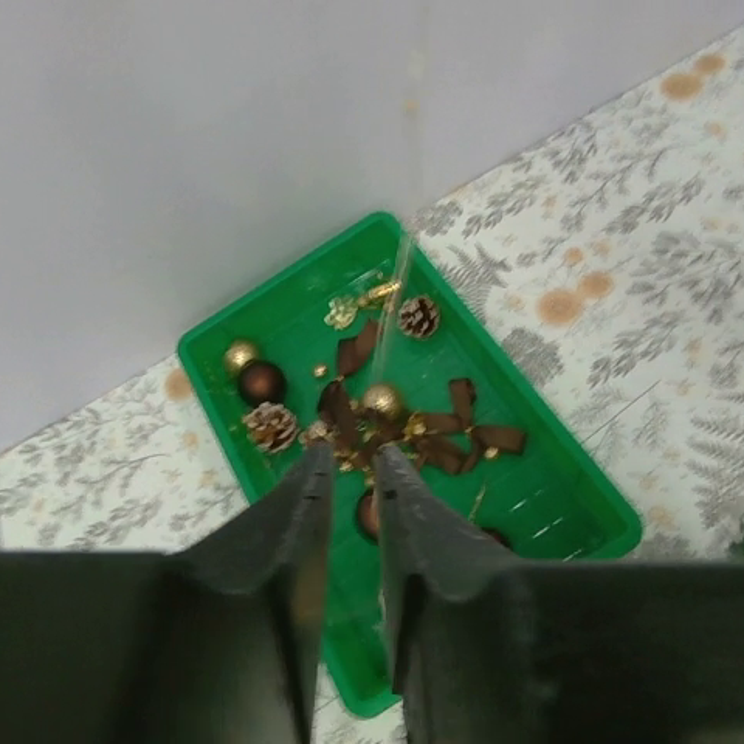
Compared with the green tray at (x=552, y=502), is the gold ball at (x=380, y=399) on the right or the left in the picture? left
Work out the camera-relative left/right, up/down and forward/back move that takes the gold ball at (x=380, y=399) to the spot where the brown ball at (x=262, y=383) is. 108mm left, 13mm up, 34mm forward
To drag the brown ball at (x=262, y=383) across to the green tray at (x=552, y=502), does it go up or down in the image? down
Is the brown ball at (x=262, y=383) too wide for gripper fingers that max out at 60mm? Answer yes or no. no
